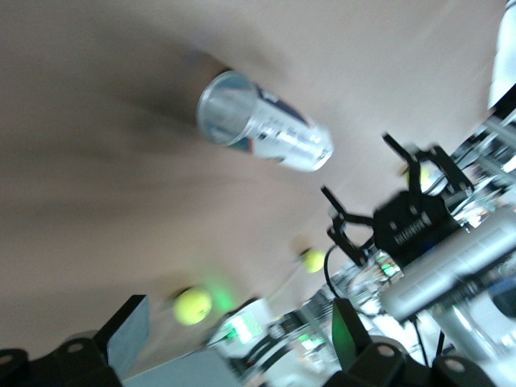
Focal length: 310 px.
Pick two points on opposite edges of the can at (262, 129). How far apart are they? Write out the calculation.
Actual size: about 6.9 cm
Edges: (248, 152), (282, 100)
Apparent size = sqrt((282 - 248)^2 + (152 - 100)^2) = 62 px
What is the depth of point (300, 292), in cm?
132.0
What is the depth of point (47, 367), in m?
0.10
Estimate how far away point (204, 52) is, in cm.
30.1
